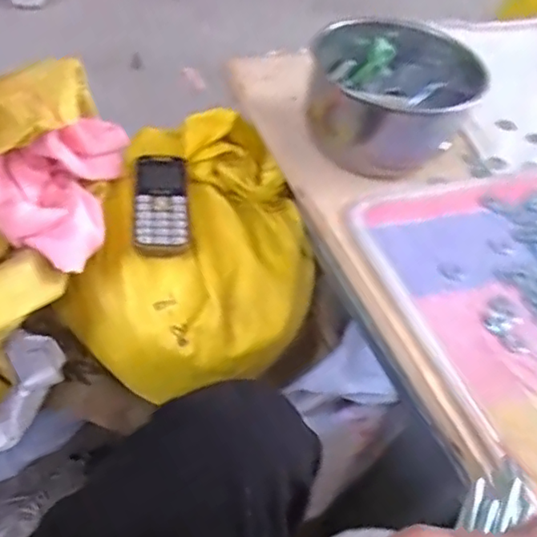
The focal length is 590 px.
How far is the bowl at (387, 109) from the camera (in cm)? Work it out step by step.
Edge pixels: (308, 89), (487, 89)
Actual size ≈ 18.6 cm
Size in pixels = 487 - 308 = 179 px
Distance = focal length × actual size / size in pixels = 590 × 18.6 / 179 = 61.3 cm
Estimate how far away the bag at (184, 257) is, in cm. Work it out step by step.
Edge pixels: (188, 116), (188, 393)
Actual size ≈ 28.8 cm
Size in pixels = 393 - 116 = 277 px
Distance = focal length × actual size / size in pixels = 590 × 28.8 / 277 = 61.3 cm
